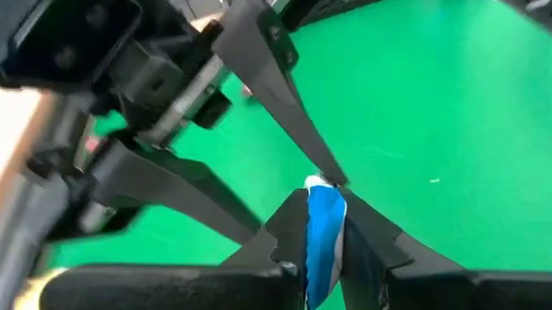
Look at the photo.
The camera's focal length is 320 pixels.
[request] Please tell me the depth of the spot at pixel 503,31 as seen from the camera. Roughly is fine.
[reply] I'd estimate 17 in.
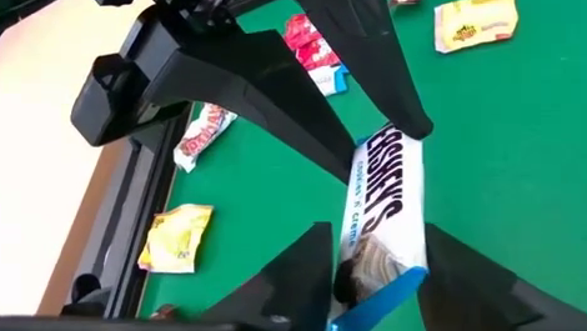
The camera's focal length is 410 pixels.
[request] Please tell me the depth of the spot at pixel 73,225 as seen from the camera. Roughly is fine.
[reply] I'd estimate 20 in.
